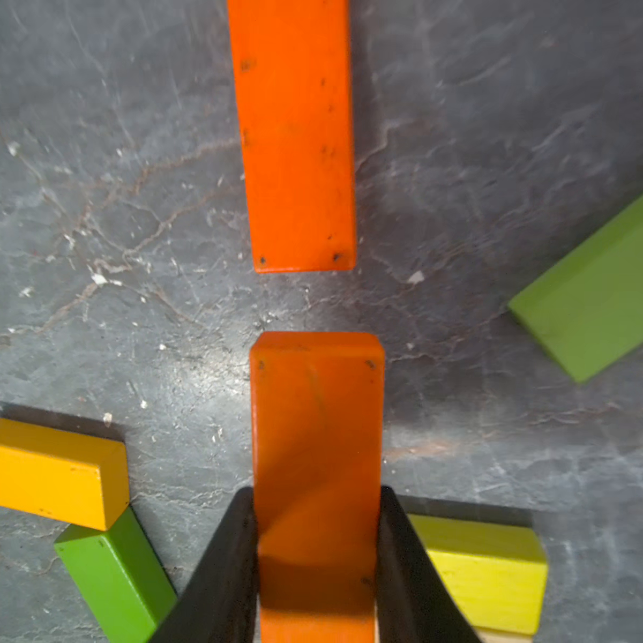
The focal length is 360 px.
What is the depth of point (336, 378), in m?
0.09
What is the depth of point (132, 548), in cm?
15.3
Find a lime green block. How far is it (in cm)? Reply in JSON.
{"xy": [622, 282], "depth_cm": 9.1}
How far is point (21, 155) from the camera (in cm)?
12.5
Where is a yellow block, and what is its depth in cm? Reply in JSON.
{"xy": [46, 472], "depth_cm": 14.0}
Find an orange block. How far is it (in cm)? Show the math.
Pixel: (290, 36)
Opposite edges: (241, 136), (352, 132)
Size in the image = √((352 - 241)² + (136 - 132)²) = 111 px
Physical size ≈ 3.0 cm
Depth = focal length · physical size / size in the image = 360 · 3.0 / 111 = 9.7 cm
